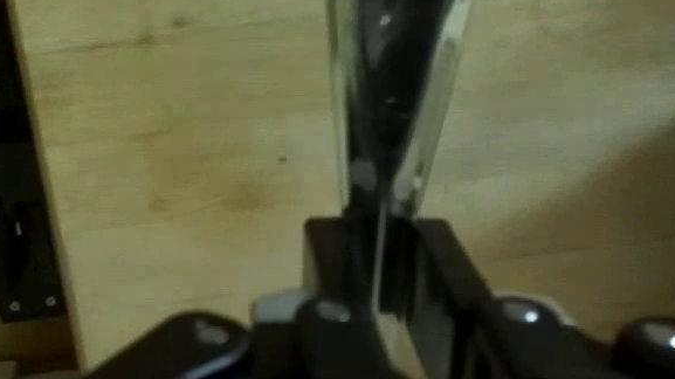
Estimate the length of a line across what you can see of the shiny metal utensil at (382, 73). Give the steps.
Real span: about 2.1 cm
Edge pixels: (334, 68), (454, 81)
Span in the image = sqrt((454 - 334)^2 + (81 - 68)^2) = 121 px
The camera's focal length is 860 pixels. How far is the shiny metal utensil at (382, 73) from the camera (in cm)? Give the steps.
Distance = focal length * real span / span in the image = 860 * 2.1 / 121 = 14.9 cm
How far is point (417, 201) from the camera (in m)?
0.161
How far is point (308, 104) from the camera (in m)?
0.213
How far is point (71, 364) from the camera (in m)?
1.189
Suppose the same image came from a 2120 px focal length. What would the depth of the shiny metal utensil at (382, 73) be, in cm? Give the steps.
Distance = focal length * real span / span in the image = 2120 * 2.1 / 121 = 36.8 cm
